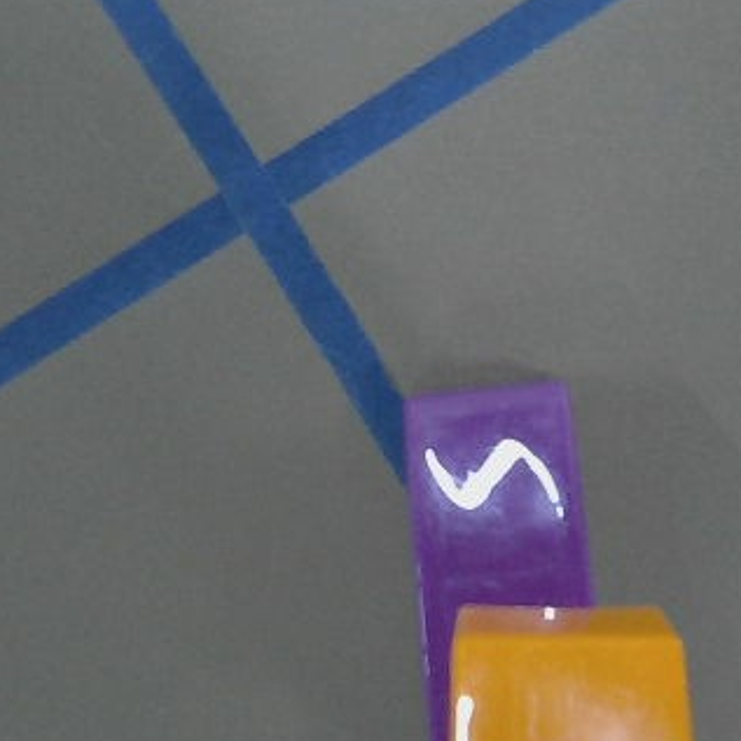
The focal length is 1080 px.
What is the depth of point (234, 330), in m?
0.219
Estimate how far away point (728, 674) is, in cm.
21.7
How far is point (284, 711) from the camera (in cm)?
21.9
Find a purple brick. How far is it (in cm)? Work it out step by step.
Pixel: (489, 454)
Endpoints: (421, 607), (591, 592)
Span in pixels = √((591 − 421)² + (607 − 592)²) = 171 px
True span ≈ 3.0 cm
Distance = focal length × true span / span in pixels = 1080 × 3.0 / 171 = 18.9 cm
